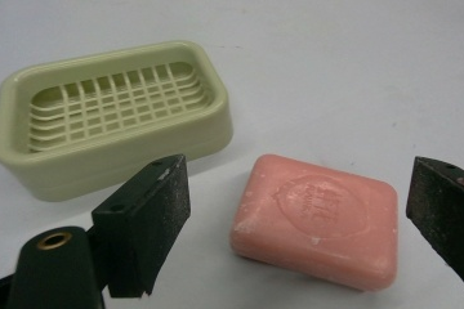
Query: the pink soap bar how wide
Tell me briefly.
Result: 5.1 cm
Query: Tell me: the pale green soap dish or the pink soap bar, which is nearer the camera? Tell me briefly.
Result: Going with the pink soap bar.
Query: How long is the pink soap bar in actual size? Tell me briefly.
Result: Estimated 7.3 cm.
